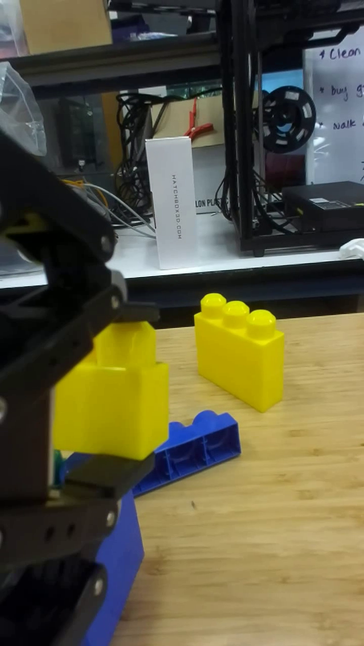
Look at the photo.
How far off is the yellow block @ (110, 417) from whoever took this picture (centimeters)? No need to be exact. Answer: ~16 centimetres
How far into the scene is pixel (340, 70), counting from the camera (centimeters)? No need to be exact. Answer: ~93 centimetres
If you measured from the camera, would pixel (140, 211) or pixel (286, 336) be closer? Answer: pixel (286, 336)
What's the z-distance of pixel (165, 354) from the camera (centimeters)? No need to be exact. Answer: ~50 centimetres
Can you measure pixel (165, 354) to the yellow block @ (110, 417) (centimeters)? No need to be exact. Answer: ~34 centimetres
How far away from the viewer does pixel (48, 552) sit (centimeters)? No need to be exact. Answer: ~9 centimetres
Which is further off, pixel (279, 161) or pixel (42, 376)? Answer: pixel (279, 161)
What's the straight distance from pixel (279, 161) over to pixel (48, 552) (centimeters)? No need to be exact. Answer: ~117 centimetres
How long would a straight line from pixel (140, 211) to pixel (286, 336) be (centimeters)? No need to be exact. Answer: ~94 centimetres
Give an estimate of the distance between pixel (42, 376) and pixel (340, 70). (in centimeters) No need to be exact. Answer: ~115 centimetres
